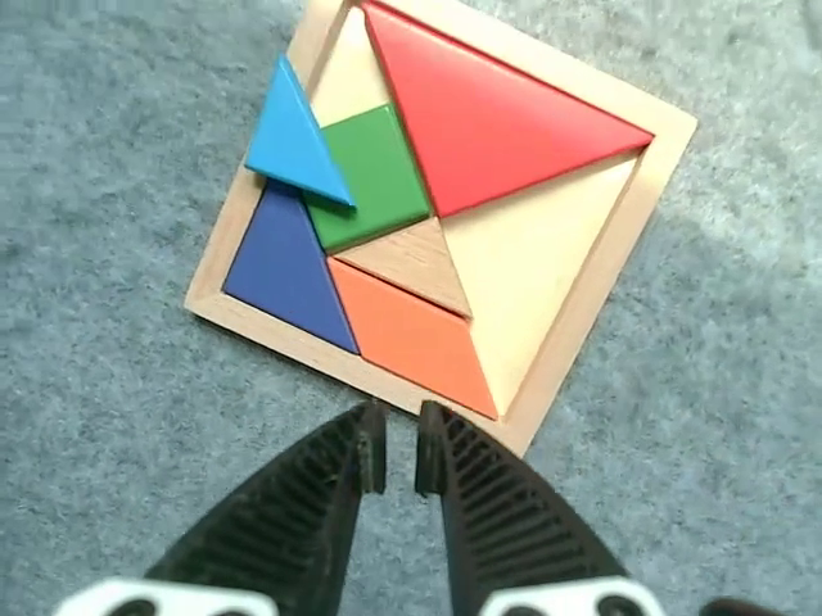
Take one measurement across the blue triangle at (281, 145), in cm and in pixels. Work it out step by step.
True size ≈ 2.3 cm
Edge pixels: (245, 163), (319, 128)
Size in the image = √((319 − 245)² + (163 − 128)²) = 82 px
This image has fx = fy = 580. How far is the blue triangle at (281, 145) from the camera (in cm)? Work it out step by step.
Depth = focal length × true size ÷ size in the image = 580 × 2.3 ÷ 82 = 16.3 cm
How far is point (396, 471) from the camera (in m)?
0.200
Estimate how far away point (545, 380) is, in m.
0.186
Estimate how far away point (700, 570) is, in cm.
20.2
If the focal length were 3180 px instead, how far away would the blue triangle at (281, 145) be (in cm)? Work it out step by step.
Depth = focal length × true size ÷ size in the image = 3180 × 2.3 ÷ 82 = 89.2 cm
